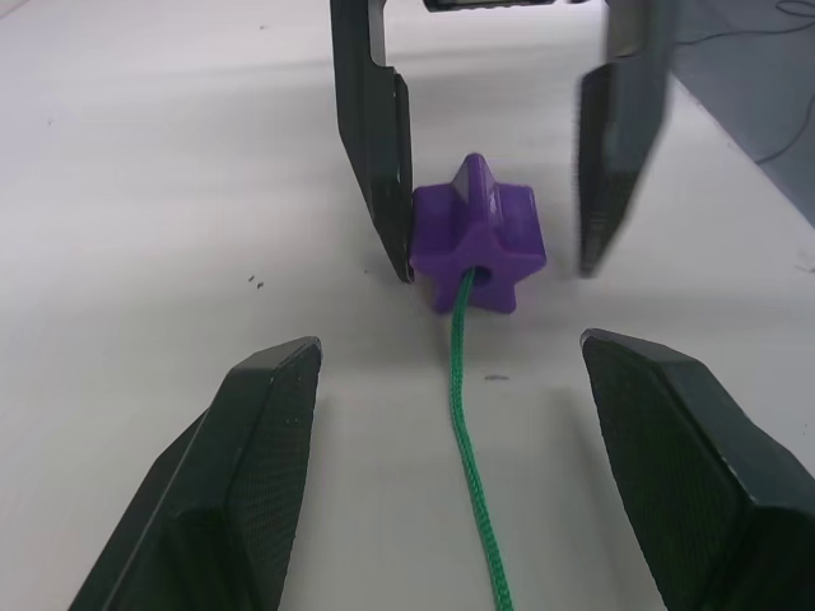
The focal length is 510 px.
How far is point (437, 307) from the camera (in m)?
0.134
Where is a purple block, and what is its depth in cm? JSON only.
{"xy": [476, 222], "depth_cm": 11.2}
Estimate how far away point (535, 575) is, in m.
0.090
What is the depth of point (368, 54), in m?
0.111
